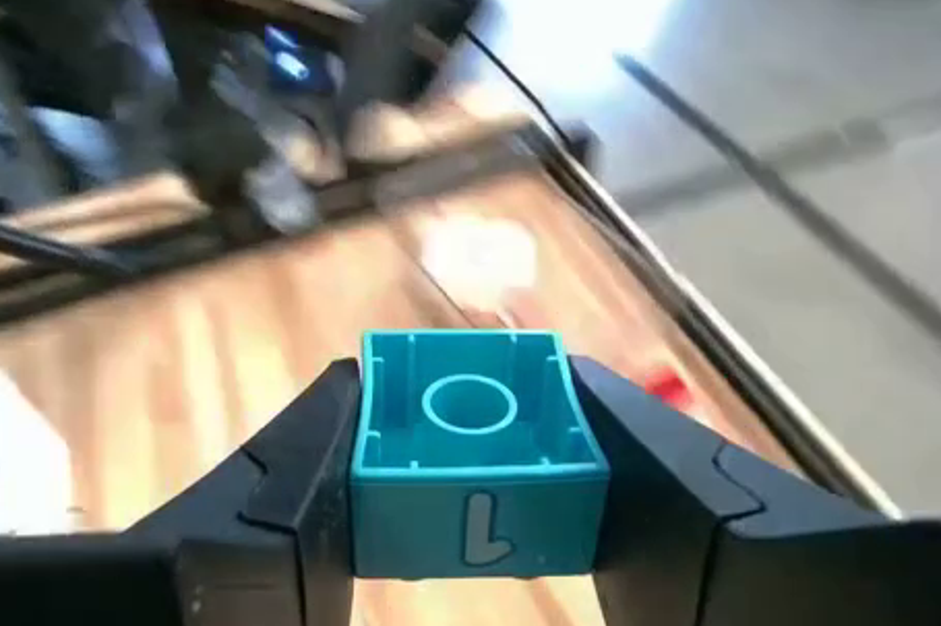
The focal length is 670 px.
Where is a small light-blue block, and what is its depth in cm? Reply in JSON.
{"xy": [480, 474], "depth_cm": 8.2}
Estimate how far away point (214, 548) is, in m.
0.042
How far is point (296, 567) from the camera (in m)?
0.060
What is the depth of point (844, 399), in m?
1.600
